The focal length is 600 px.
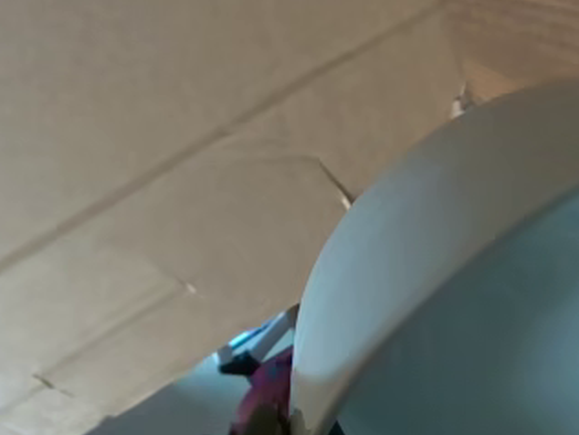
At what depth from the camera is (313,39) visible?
1.168 ft

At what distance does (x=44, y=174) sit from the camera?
0.335 metres

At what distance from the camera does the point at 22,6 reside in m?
0.294

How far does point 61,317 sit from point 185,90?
0.166 meters

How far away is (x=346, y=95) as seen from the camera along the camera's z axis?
0.382 metres

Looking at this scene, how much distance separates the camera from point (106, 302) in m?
0.387

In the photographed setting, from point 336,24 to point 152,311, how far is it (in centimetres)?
22.2

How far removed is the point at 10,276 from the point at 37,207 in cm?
4.9

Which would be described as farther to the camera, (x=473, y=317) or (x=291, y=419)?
(x=473, y=317)

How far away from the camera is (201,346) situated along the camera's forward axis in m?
0.433

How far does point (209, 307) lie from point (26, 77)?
0.193m

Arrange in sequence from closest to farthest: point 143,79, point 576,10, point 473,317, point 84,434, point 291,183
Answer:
point 473,317 < point 576,10 < point 143,79 < point 291,183 < point 84,434

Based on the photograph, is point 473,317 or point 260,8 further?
point 260,8

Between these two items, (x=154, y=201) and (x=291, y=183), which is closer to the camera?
(x=154, y=201)

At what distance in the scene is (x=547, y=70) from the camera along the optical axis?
0.319 m

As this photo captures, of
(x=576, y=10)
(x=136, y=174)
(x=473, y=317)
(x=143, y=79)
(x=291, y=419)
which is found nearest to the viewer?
(x=291, y=419)

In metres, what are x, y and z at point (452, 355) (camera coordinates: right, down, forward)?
(0.033, 0.028, 0.120)

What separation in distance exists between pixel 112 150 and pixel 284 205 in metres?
0.119

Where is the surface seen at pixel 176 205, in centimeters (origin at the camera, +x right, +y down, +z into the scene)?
(-7.1, -0.7, 37.3)

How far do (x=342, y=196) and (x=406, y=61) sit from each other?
0.328 feet

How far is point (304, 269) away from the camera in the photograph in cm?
43.2

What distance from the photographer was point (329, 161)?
400mm

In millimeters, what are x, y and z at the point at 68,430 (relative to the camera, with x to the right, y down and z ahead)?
(-159, 153, 426)
